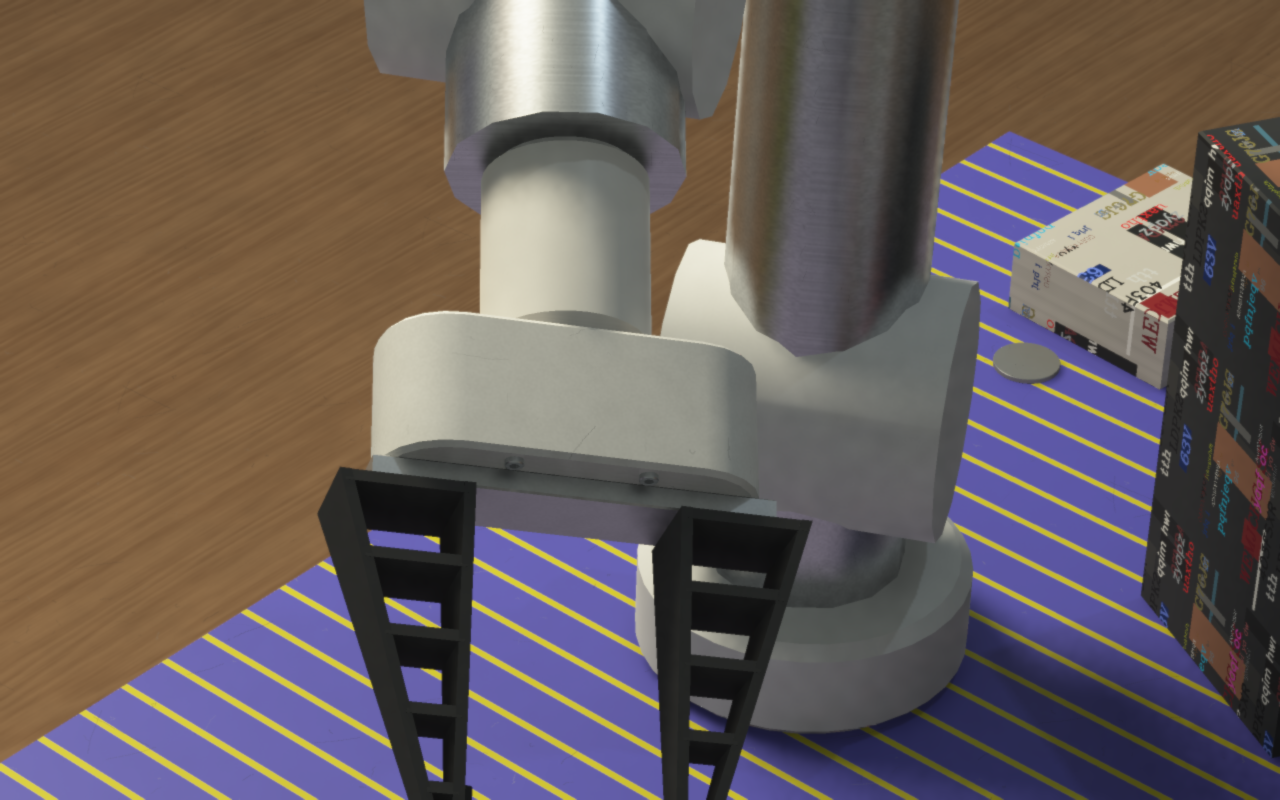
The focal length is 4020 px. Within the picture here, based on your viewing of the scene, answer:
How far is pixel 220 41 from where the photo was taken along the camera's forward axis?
306.6cm

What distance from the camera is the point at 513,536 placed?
4.368 feet

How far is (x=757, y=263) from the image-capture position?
1195 millimetres

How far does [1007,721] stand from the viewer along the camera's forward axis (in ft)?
4.13

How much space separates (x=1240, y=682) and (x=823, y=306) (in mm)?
188

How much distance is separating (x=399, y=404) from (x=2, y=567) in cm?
156.6

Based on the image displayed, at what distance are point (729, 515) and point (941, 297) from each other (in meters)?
0.24

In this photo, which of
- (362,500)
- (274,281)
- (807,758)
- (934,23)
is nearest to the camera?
(362,500)

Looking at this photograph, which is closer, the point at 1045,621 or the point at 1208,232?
the point at 1208,232

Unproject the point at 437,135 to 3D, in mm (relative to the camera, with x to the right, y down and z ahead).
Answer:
(-149, -195, 2959)

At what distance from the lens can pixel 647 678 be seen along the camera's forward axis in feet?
4.17

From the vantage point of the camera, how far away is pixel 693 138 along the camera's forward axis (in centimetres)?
296.6

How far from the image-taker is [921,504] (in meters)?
1.20

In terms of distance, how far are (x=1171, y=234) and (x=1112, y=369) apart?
5.8 cm

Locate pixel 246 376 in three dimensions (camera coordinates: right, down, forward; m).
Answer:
(-0.263, -0.016, 2.689)

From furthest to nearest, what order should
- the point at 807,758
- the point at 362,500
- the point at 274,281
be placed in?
the point at 274,281 → the point at 807,758 → the point at 362,500

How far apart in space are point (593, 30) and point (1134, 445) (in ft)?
1.38

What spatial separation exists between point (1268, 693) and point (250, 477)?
1.43 metres

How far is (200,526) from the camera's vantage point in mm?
2547

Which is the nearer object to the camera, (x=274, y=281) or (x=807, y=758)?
(x=807, y=758)

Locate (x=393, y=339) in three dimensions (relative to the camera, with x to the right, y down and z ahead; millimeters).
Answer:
(-61, -15, 990)

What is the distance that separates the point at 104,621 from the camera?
2.46m
